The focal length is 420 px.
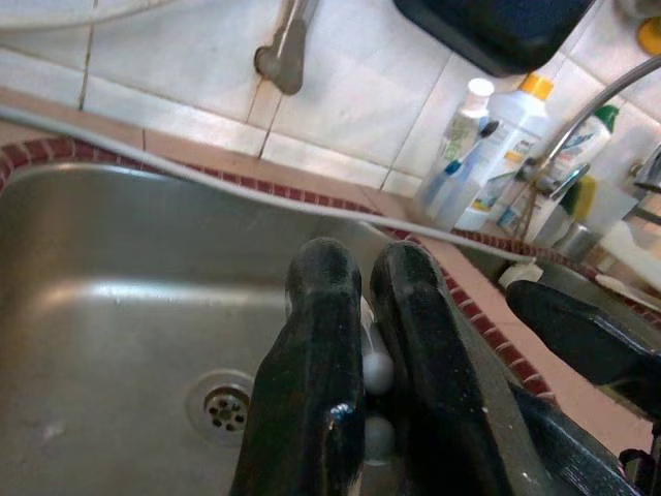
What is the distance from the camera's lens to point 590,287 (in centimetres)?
74.1

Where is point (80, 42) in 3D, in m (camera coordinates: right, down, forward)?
(-0.227, -0.183, 0.370)

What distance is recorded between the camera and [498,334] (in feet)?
1.323

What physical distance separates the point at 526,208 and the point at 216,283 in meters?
0.516

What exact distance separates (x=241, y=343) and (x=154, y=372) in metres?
0.100

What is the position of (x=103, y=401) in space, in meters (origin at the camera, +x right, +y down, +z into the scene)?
(-0.190, 0.128, 0.342)

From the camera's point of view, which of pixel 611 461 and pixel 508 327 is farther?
pixel 508 327

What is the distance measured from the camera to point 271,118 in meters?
0.484

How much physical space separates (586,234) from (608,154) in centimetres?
14.6

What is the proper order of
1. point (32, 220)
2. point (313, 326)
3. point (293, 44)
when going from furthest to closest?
point (293, 44) > point (32, 220) > point (313, 326)

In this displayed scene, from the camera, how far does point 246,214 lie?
0.440m

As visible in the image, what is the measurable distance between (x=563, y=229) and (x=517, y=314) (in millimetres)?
589

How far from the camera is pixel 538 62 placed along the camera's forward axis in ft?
1.722

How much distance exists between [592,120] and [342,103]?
39.9 centimetres

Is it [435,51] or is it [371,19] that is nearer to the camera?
[371,19]

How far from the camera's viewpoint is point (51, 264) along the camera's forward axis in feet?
1.171

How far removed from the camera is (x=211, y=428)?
0.372 m

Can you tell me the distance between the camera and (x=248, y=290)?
50.3cm

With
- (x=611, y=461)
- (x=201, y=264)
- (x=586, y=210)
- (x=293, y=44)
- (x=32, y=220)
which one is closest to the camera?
(x=611, y=461)

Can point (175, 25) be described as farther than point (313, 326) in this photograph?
Yes

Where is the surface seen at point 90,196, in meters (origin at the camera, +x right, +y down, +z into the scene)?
(-0.210, -0.043, 0.357)

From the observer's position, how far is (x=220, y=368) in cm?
42.4

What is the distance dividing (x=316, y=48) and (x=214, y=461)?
16.69 inches
